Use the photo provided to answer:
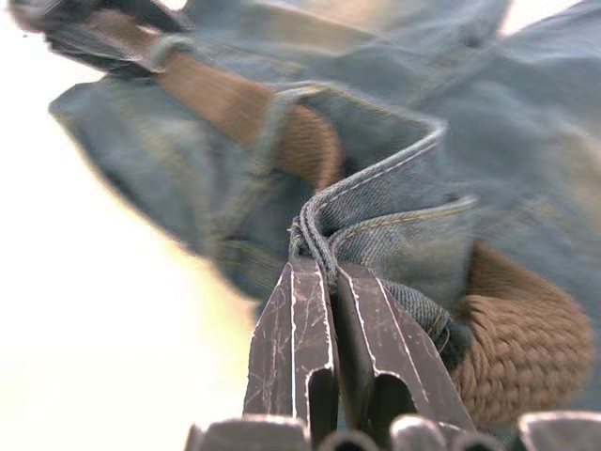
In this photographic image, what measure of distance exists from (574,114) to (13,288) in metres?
0.345

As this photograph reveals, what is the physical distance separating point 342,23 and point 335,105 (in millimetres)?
186

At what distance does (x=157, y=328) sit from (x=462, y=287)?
0.145m

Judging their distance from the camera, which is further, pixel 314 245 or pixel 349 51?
pixel 349 51

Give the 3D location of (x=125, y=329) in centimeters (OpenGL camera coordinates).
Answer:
(-9.1, -5.2, -18.8)

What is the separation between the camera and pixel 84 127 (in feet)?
0.766

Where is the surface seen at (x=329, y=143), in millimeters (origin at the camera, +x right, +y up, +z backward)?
(11, 34, -148)

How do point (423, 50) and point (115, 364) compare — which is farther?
point (423, 50)

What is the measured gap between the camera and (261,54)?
0.950ft

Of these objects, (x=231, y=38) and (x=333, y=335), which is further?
(x=231, y=38)

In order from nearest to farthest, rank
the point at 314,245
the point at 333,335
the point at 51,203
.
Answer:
1. the point at 333,335
2. the point at 314,245
3. the point at 51,203

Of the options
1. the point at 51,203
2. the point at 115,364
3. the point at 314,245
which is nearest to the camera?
the point at 314,245

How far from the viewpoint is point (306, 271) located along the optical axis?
0.260 feet

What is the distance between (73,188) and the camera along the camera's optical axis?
0.813ft

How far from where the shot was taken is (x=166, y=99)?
23.4 centimetres

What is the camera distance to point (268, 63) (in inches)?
11.11

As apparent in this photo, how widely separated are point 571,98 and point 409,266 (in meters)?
0.192

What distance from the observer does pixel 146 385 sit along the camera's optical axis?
172mm

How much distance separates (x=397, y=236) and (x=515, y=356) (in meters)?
0.045

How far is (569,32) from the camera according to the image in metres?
0.258

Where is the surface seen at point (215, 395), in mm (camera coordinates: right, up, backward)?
(-39, -76, -166)

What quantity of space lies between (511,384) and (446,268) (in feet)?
0.147

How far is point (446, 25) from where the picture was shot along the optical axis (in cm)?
27.7
